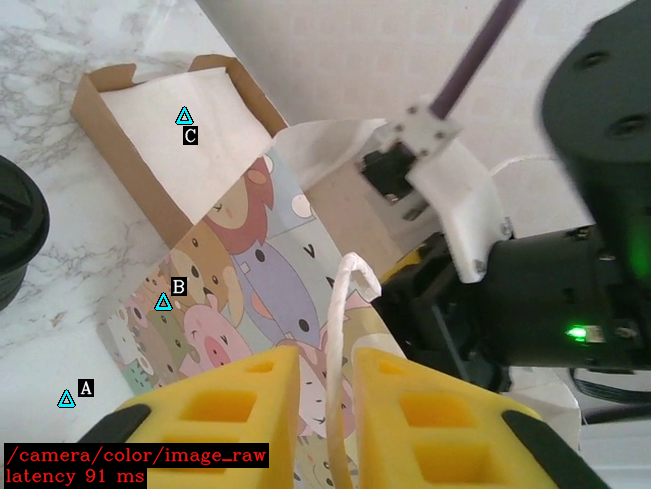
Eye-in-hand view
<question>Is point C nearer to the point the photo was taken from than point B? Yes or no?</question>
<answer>No.</answer>
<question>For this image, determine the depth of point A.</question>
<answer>~29.8 cm.</answer>
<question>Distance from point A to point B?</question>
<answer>~13.9 cm.</answer>
